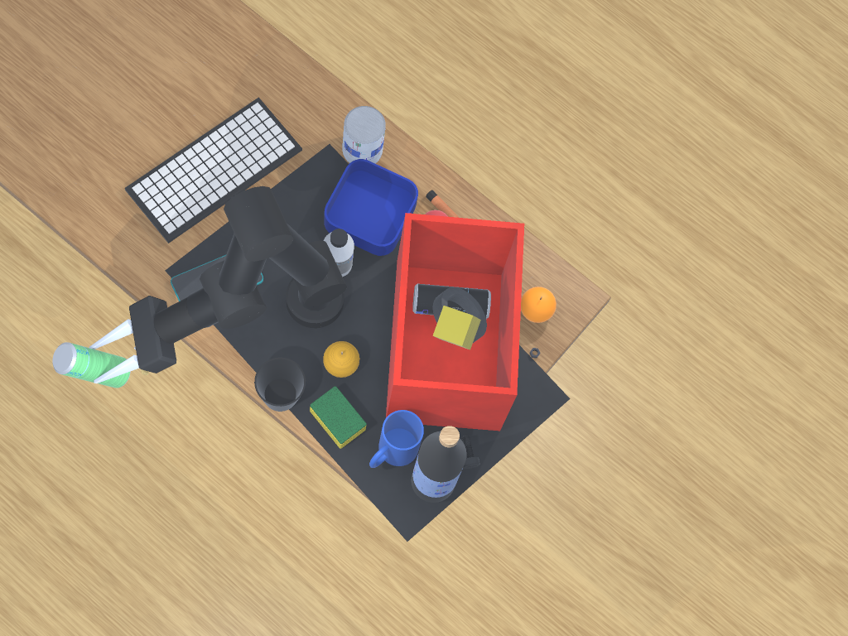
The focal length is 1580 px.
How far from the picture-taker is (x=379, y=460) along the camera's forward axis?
105.65 inches

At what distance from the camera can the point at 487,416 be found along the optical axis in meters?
2.667

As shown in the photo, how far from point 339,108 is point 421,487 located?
2.459 ft

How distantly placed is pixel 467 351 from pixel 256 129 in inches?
22.24

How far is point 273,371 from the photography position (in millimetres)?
2715

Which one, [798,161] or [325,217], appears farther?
[798,161]

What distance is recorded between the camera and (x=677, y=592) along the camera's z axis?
141.59 inches

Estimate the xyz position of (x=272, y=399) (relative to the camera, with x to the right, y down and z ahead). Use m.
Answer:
(-0.263, 0.141, 2.731)

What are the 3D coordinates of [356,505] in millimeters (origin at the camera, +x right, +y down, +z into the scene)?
(-154, 428, 3604)

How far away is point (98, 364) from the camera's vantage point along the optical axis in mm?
2579

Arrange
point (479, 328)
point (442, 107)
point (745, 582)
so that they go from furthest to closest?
1. point (442, 107)
2. point (745, 582)
3. point (479, 328)

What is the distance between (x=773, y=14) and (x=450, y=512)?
1.581 metres

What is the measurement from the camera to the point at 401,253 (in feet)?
8.747

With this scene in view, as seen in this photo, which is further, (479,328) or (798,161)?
(798,161)

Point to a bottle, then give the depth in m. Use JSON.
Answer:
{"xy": [341, 249], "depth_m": 2.723}

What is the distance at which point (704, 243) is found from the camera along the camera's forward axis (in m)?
3.889

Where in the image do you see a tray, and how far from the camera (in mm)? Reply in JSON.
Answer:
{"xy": [371, 206], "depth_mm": 2867}

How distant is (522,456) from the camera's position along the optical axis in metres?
3.673

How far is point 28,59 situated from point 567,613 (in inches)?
66.24
